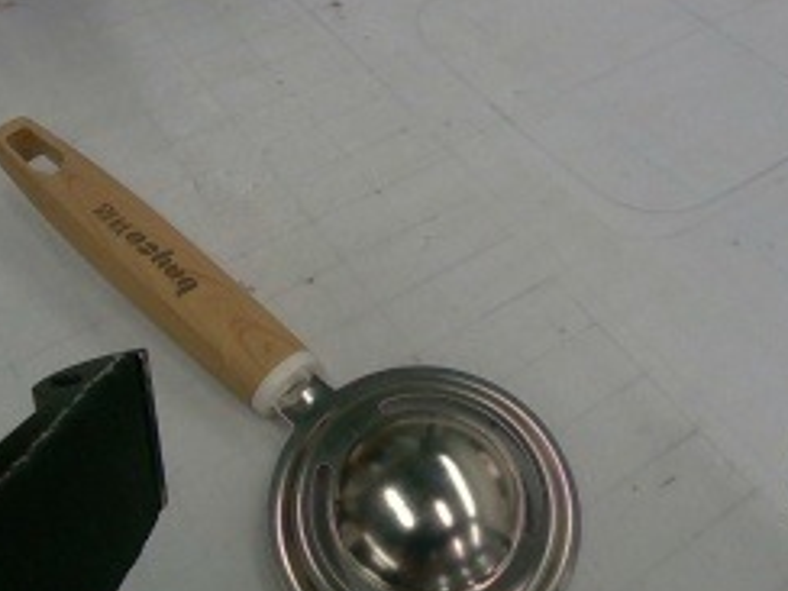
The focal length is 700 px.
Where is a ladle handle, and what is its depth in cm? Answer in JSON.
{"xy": [143, 256], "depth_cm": 18.3}
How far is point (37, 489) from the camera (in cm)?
6.5
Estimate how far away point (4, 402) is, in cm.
18.6
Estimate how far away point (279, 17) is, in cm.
27.8
